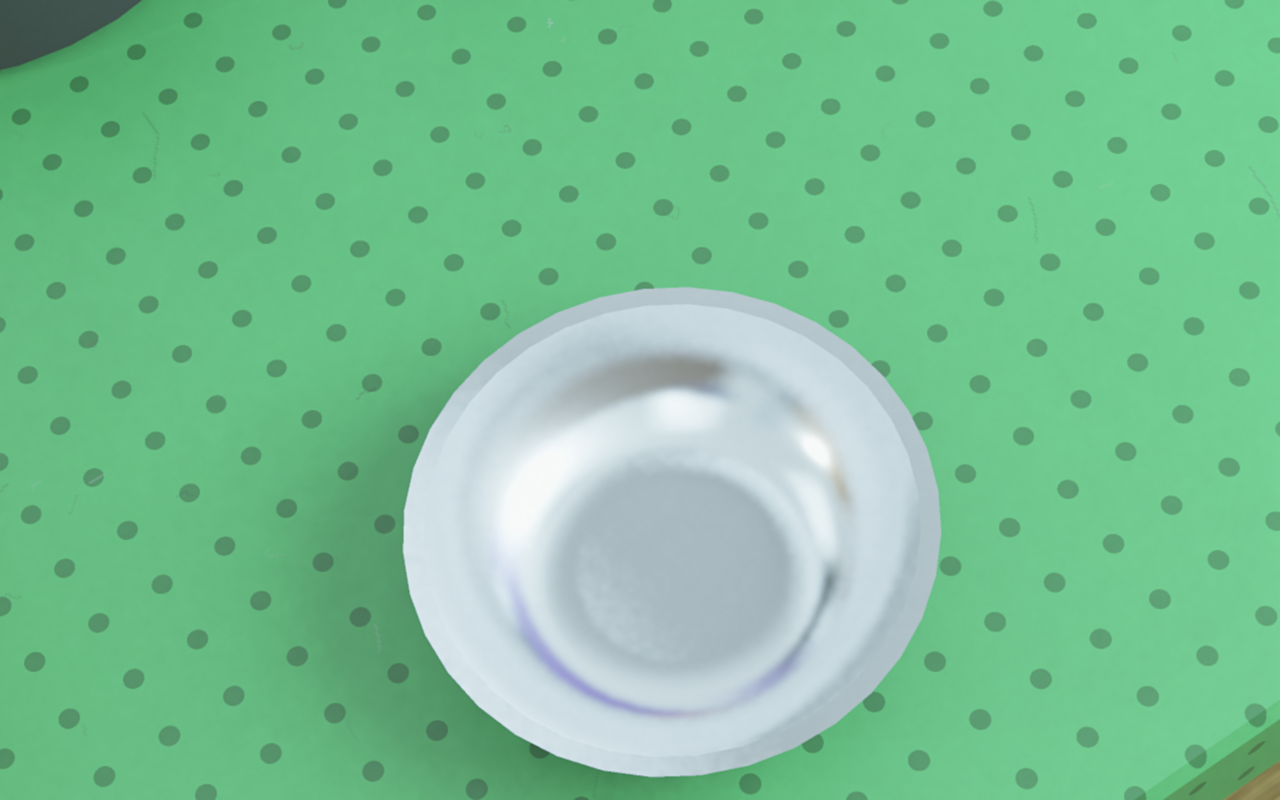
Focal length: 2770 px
Grasp planning: width of the bowl? Report lengths in m. A rough figure will do. Return JSON.
=> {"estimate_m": 0.08}
